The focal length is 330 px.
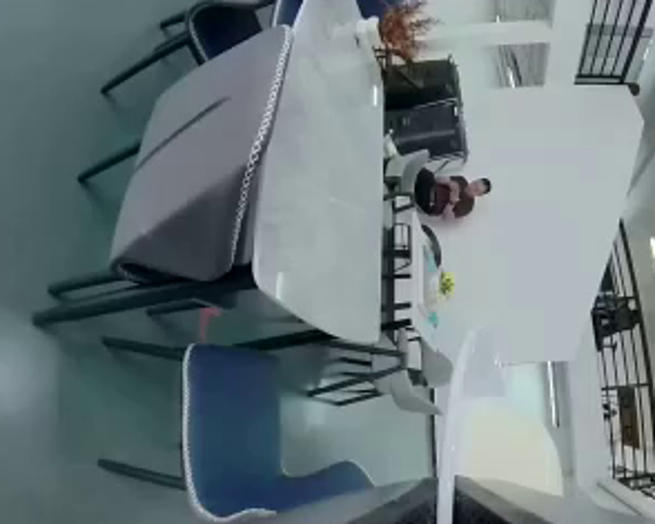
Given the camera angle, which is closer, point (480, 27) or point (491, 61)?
point (480, 27)

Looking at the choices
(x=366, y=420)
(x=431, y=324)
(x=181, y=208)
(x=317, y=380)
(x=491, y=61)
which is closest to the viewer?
(x=181, y=208)

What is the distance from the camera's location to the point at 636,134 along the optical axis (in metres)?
3.210

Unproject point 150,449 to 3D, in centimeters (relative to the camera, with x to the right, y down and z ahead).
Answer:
(-65.9, 61.6, 108.7)

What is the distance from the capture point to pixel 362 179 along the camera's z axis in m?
1.049

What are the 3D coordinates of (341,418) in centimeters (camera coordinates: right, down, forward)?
(6.4, 117.5, 242.1)

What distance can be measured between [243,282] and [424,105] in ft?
12.680

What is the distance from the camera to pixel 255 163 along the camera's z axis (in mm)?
430

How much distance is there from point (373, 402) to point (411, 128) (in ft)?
9.678

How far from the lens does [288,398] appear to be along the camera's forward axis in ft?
6.418

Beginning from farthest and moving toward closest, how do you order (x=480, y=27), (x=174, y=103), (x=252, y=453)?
(x=480, y=27), (x=252, y=453), (x=174, y=103)

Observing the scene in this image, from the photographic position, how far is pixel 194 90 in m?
0.582

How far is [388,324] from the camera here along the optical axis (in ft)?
7.267

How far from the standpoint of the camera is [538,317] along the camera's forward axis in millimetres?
3086

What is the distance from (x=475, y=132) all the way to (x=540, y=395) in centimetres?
415.8

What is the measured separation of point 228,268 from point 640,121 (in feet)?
18.098

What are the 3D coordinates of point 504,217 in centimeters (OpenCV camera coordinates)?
(198.7, -57.0, 351.0)

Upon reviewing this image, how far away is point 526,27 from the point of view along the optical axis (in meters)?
3.460

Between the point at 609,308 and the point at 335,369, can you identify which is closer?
the point at 335,369

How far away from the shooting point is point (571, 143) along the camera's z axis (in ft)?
11.496

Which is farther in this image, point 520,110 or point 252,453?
point 520,110

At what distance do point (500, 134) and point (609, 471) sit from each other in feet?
16.388

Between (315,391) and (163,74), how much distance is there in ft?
6.307
